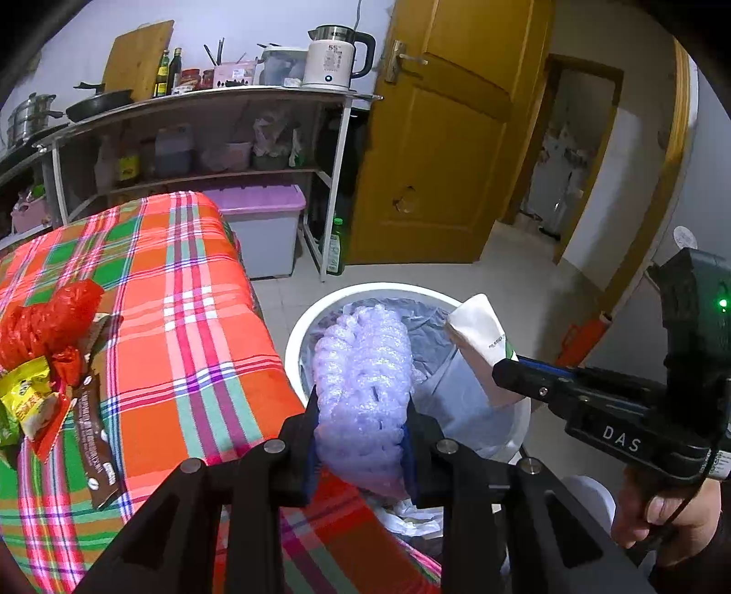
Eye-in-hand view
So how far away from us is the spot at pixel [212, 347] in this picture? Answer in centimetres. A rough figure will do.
That's 17 centimetres.
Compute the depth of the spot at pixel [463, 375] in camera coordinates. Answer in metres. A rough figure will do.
About 0.33 metres.
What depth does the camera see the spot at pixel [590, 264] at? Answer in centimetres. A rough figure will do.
Around 175 centimetres.
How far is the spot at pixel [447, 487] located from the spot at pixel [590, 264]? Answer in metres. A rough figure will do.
Around 2.59 metres.
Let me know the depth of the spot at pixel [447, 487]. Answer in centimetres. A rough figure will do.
6 centimetres or so.
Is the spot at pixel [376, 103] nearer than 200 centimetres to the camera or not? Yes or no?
yes
